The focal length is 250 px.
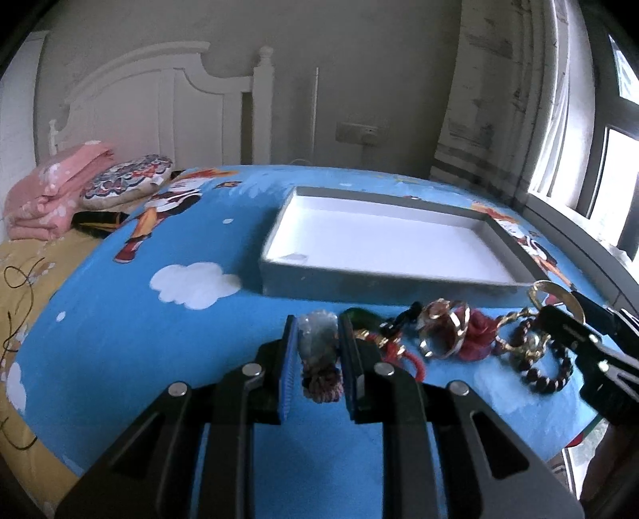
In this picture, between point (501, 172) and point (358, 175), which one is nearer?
point (358, 175)

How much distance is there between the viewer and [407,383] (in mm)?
67

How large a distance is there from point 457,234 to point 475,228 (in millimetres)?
52

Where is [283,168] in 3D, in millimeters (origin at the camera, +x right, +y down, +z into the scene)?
(-76, -203, 499)

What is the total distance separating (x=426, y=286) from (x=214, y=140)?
101.4 centimetres

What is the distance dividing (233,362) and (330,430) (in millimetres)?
71

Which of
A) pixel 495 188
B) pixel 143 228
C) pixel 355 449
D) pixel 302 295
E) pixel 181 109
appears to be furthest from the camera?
pixel 181 109

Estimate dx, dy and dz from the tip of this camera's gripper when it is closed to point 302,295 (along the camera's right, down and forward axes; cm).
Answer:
(-1.2, -1.0, 5.5)

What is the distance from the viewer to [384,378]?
0.230 feet

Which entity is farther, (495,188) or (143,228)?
(495,188)

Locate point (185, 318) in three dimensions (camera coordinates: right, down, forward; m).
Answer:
(-0.099, 0.042, 0.161)

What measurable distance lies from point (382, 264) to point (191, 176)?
0.419 meters

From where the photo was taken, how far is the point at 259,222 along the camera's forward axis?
11.41 inches

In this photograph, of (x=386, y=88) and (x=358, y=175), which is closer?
(x=358, y=175)

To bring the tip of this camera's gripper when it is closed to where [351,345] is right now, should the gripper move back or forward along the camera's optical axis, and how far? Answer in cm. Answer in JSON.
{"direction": "back", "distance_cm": 4.1}

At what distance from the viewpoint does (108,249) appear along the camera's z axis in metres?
0.223

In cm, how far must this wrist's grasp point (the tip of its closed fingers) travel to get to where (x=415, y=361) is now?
6.8

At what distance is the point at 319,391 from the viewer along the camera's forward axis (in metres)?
0.095

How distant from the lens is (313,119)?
846 millimetres

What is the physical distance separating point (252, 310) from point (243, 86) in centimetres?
95.4

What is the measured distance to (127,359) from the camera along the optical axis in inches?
4.77

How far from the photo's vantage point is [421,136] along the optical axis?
0.892 metres

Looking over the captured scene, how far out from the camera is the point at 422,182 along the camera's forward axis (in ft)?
1.744

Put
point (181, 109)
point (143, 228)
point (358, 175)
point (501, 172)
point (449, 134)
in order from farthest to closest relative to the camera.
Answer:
point (181, 109)
point (449, 134)
point (501, 172)
point (358, 175)
point (143, 228)

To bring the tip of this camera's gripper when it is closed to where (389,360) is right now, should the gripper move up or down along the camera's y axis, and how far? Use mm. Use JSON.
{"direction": "down", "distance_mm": 26}

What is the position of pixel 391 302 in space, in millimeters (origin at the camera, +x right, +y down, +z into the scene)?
(57, 31, 185)

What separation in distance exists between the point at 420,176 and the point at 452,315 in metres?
1.027
